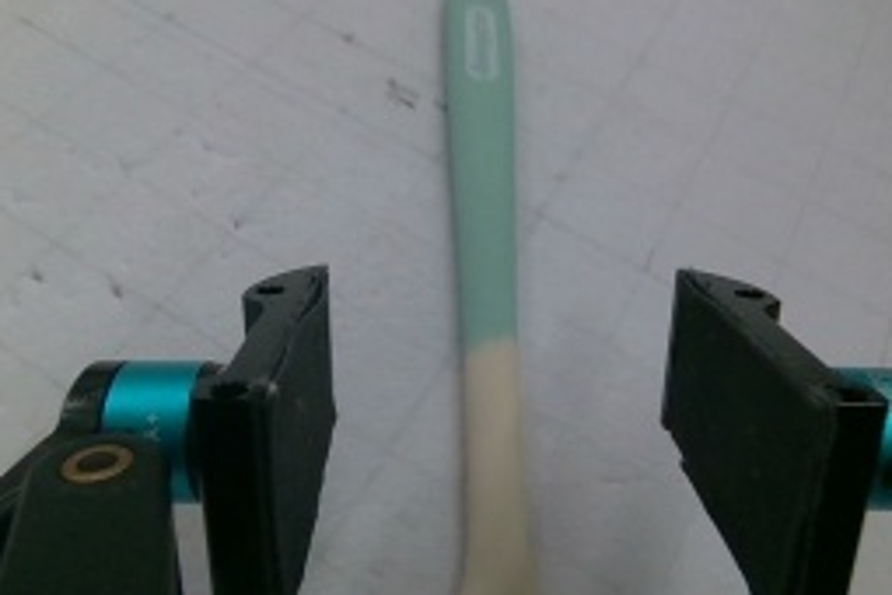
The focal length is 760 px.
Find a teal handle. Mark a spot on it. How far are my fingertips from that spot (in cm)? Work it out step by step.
Where the fingertips would meet: pixel (491, 340), depth ≈ 11.4 cm
Teal handle: pixel (473, 15), depth ≈ 17.6 cm
Forward = object depth − fingertip depth = 17.6 − 11.4 = 6.2 cm
Right of the fingertips ≈ 0.1 cm
Down from the fingertips ≈ -7.1 cm
Distance = √(forward² + right² + down²) = √(6.2² + 0.1² + (-7.1)²) = 9.4 cm
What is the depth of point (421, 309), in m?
0.140
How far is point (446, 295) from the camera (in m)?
0.143
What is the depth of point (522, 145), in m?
0.165
